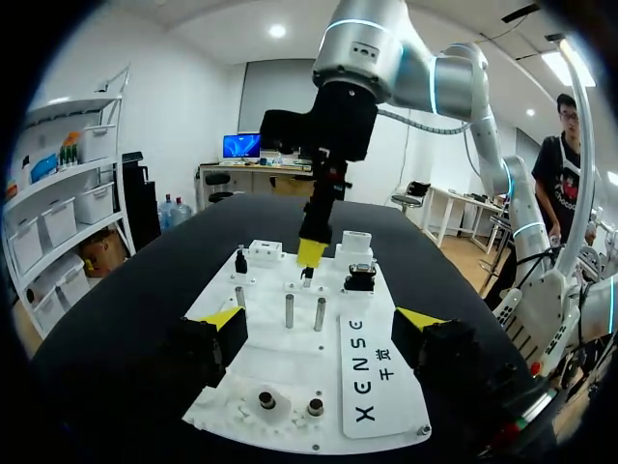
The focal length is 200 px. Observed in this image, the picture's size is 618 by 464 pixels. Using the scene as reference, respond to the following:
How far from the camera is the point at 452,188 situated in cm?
241.8

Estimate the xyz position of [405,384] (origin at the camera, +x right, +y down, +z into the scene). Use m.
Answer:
(0.077, 0.131, 0.133)

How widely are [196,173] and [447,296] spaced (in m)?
2.94

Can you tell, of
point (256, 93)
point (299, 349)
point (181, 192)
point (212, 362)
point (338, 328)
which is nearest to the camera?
point (212, 362)

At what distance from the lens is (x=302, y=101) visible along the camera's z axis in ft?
8.74

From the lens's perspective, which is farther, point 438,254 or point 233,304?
point 438,254

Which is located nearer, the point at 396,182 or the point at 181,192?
the point at 181,192

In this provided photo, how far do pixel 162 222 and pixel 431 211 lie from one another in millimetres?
3351

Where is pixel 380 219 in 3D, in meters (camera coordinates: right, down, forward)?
(0.200, -0.052, 0.631)

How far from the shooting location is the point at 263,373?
140mm

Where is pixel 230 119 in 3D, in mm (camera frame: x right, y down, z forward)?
(-1468, -1943, 2758)

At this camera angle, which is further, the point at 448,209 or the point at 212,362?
the point at 448,209

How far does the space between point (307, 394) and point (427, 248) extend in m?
0.43

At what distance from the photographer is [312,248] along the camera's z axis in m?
0.18

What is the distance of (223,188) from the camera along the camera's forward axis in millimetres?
2746

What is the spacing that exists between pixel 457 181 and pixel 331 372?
3129mm

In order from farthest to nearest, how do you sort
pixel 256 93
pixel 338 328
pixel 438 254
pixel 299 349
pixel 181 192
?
1. pixel 256 93
2. pixel 181 192
3. pixel 438 254
4. pixel 338 328
5. pixel 299 349

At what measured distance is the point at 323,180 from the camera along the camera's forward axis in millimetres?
187

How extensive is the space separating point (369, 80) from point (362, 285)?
0.793ft

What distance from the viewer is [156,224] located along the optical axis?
135.6 centimetres

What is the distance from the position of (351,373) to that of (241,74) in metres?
3.94

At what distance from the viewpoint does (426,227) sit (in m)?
2.67

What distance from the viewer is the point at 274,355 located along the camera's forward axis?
0.16 metres
